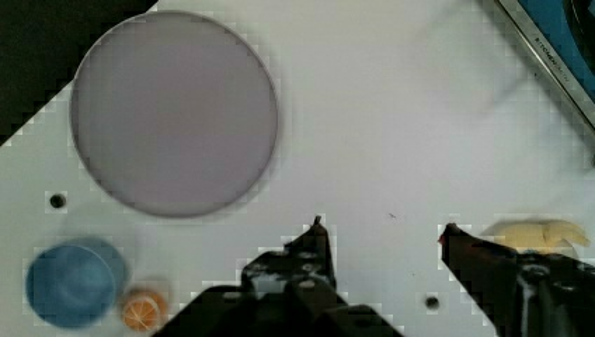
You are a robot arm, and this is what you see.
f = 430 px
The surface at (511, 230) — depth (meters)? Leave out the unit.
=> 0.525
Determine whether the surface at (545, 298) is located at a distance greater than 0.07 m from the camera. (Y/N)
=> Y
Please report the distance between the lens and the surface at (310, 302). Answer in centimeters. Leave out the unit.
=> 10.1
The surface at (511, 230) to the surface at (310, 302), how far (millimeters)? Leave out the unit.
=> 494
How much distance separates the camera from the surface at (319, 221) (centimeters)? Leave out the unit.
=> 52.7
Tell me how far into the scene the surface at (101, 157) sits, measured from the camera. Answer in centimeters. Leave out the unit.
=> 51.4
